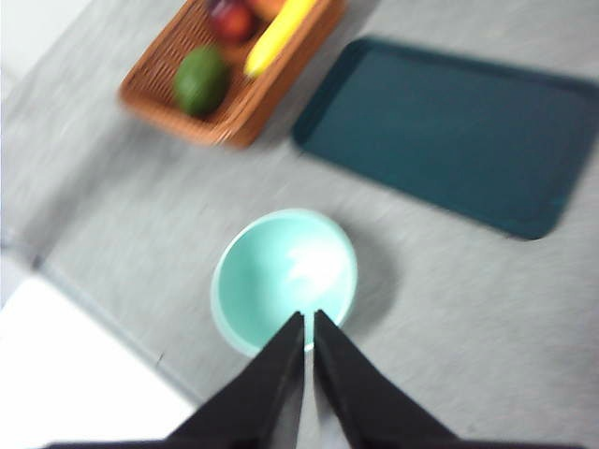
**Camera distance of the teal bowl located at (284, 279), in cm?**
Depth: 39.0 cm.

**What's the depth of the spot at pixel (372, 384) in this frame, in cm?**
Roughly 8.1 cm from the viewpoint.

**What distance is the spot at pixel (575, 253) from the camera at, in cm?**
32.1 cm, roughly.

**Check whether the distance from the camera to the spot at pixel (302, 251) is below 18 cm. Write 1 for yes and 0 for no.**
0

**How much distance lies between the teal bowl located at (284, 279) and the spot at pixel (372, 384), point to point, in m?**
The distance is about 0.312 m.

